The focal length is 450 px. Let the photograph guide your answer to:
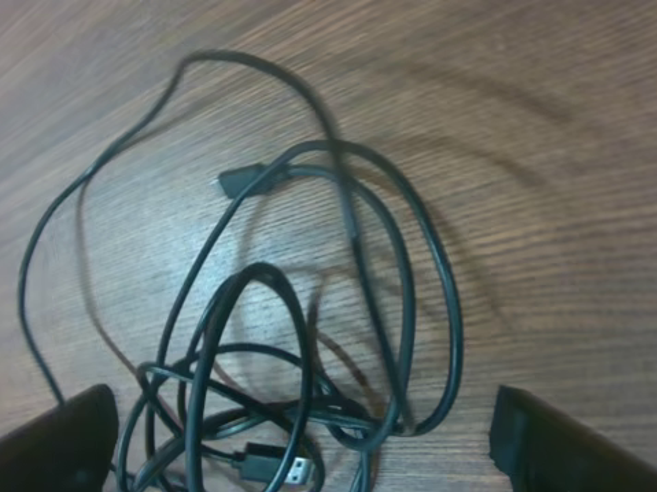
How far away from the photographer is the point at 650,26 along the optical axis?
13.0 cm

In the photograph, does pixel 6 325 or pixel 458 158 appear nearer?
pixel 458 158

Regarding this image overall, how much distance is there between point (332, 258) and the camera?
17.3cm

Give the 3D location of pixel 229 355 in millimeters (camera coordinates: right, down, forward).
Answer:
(-44, 48, 195)

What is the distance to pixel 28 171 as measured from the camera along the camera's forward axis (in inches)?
10.32

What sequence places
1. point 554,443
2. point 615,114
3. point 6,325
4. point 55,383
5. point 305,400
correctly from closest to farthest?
point 554,443, point 615,114, point 305,400, point 55,383, point 6,325

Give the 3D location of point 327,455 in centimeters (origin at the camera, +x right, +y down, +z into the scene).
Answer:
(-0.1, 8.2, 17.4)

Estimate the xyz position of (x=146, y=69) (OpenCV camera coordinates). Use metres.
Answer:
(-0.091, -0.089, 0.218)

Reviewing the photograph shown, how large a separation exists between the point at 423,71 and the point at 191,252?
0.13 meters

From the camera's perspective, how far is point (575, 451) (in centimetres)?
6.9

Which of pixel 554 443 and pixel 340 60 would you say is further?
pixel 340 60

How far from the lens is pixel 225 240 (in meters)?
0.20

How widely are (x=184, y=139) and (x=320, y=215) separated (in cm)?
8.1

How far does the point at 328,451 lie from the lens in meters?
0.17

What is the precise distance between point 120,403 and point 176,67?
17.2 centimetres

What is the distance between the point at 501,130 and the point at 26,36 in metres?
0.28

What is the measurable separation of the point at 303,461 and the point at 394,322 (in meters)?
0.07

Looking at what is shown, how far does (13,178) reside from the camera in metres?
0.27

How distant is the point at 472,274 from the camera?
15.1 centimetres

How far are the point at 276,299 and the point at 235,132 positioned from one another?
0.07 m

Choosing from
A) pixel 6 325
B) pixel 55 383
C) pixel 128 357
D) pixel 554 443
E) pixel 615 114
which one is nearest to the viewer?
pixel 554 443

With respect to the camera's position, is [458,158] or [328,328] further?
[328,328]

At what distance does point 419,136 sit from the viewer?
0.16m
